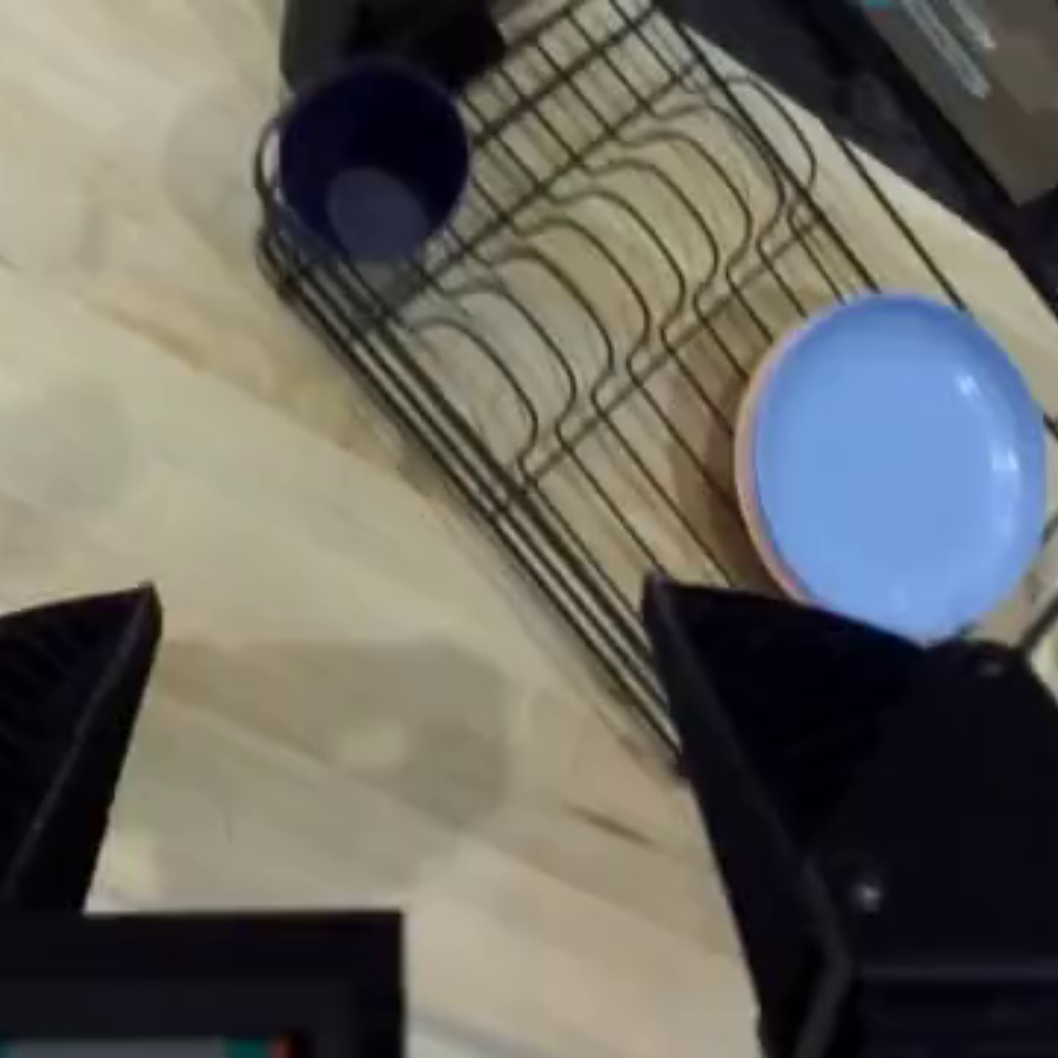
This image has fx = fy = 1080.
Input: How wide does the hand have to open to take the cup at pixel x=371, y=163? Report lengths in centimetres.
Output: about 8.3 centimetres
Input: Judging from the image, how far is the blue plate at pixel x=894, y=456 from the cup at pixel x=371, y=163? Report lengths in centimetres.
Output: about 31.1 centimetres
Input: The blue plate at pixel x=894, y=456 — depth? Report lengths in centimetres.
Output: about 56.4 centimetres
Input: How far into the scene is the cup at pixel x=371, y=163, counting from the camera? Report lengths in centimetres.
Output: about 50.7 centimetres
